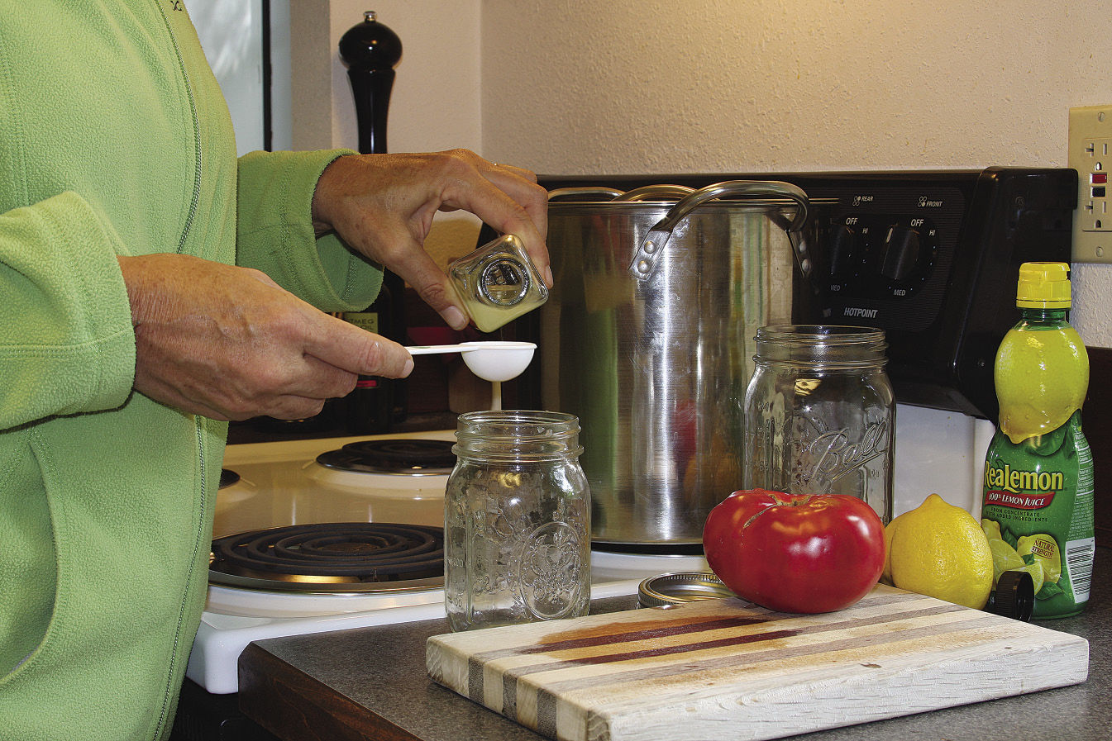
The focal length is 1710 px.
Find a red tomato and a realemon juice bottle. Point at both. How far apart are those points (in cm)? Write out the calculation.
Red tomato: at (794, 549), depth ~ 93.6 cm
Realemon juice bottle: at (1041, 448), depth ~ 100.7 cm
Gap in the image plane ~ 16.4 cm
Depth gap = 100.7 - 93.6 = 7.1 cm
Total distance = sqrt(gap in the image plane**2 + depth gap**2) = sqrt(16.4**2 + 7.1**2) = 17.9 cm
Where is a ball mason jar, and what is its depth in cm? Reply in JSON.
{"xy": [515, 520], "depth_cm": 98.2}
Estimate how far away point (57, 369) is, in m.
0.816
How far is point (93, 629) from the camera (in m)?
0.890
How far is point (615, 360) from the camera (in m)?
1.108
